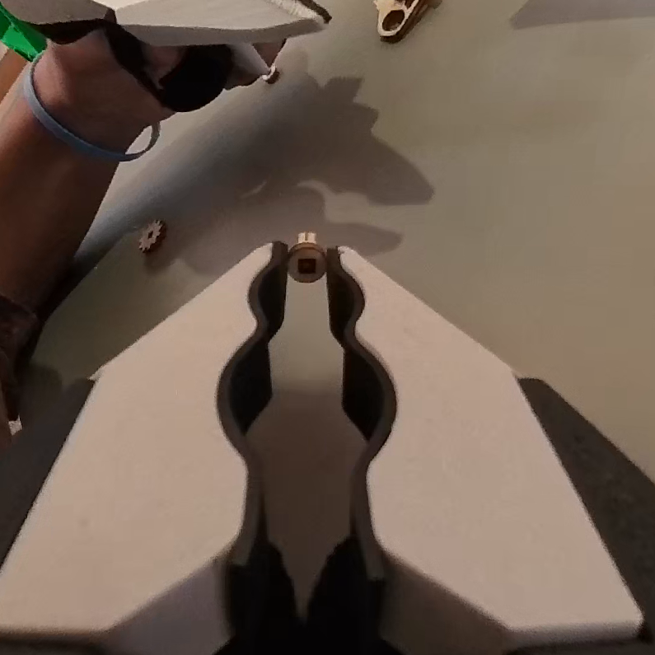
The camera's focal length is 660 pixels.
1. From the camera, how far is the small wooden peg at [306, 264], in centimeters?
It's 14.9 cm away.
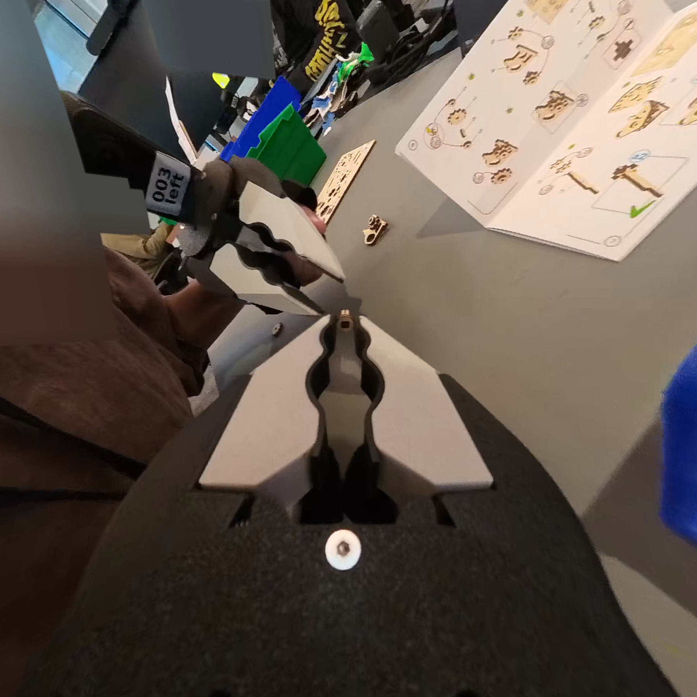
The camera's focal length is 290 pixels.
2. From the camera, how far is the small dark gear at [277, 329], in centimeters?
It's 38.4 cm away.
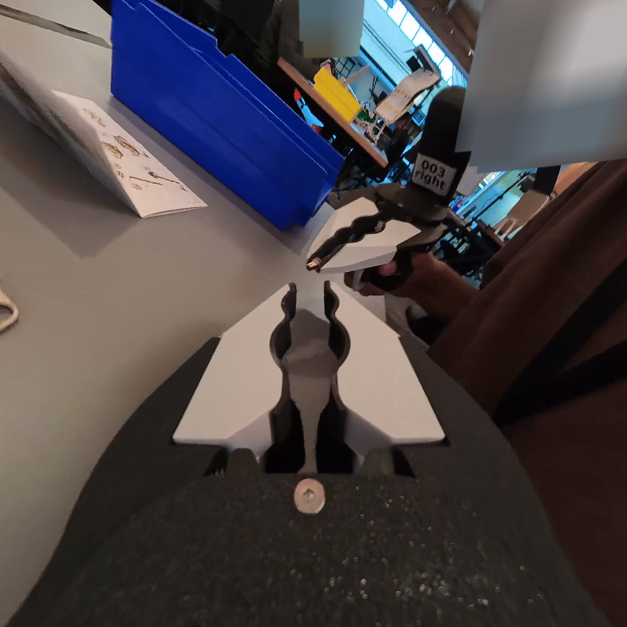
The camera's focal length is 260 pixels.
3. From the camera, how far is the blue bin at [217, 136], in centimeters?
It's 32.0 cm away.
